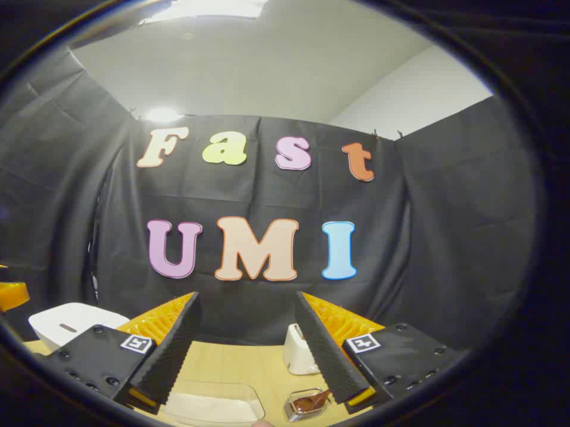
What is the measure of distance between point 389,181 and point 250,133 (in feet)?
3.313

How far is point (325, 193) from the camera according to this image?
1068 mm

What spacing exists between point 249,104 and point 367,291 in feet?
10.776

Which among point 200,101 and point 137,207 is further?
point 200,101

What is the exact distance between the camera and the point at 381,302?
2.748ft

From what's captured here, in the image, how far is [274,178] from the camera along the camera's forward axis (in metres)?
1.048

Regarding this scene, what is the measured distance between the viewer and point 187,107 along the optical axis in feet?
7.883

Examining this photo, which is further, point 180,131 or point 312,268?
point 180,131

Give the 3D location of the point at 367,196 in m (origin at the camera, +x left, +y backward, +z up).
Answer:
(-0.516, -1.103, 0.118)

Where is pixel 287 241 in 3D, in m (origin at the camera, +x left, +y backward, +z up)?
(-0.012, -0.923, -0.155)

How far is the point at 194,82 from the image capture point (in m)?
1.934

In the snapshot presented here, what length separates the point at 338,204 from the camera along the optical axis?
1050mm

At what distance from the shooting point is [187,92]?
6.870ft

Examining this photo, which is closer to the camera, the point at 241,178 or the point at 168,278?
the point at 168,278

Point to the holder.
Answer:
(309, 403)

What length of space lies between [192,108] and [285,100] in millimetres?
1580

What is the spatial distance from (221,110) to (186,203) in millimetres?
2731

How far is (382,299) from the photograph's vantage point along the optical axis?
84.2 centimetres
